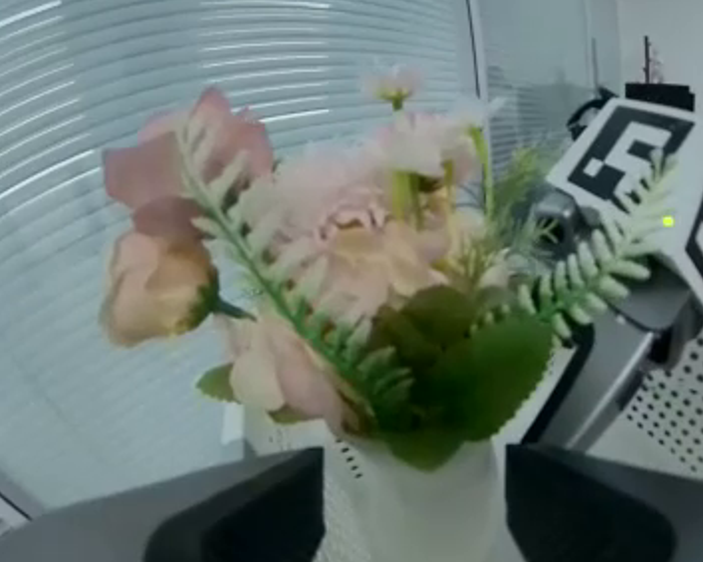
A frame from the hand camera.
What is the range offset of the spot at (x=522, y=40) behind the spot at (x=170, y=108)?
Seen from the camera, the spot at (x=522, y=40) lies further off than the spot at (x=170, y=108) by about 35.1 cm.
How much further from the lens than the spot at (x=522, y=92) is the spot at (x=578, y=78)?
The depth of the spot at (x=578, y=78) exceeds that of the spot at (x=522, y=92) by 22.4 cm.
